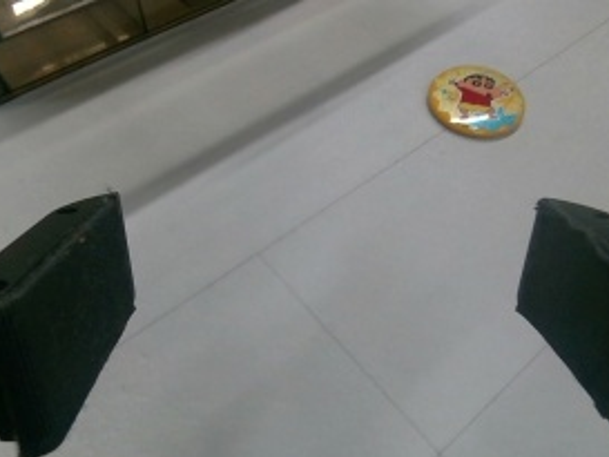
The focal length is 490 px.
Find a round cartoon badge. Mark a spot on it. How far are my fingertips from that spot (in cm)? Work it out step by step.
Where the fingertips would meet: pixel (315, 246), depth ≈ 10.8 cm
Round cartoon badge: pixel (476, 99), depth ≈ 22.1 cm
Forward = object depth − fingertip depth = 22.1 − 10.8 = 11.3 cm
Right of the fingertips ≈ 7.8 cm
Down from the fingertips ≈ -7.3 cm
Distance = √(forward² + right² + down²) = √(11.3² + 7.8² + (-7.3)²) = 15.6 cm
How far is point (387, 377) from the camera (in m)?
0.161
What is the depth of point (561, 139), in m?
0.217
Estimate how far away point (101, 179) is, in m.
0.200
